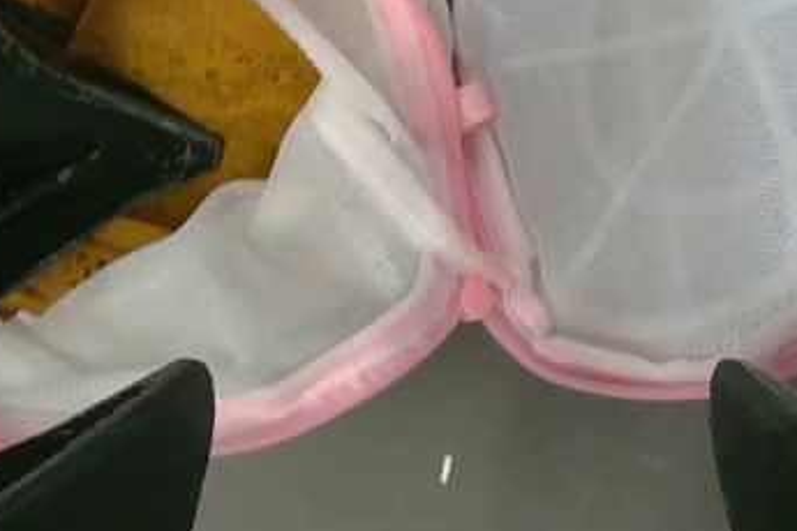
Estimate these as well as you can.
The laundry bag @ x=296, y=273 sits 6.6 cm from the gripper's fingertips.
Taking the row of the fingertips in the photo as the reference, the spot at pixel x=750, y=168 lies above it.
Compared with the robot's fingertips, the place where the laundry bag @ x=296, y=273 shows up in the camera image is higher.
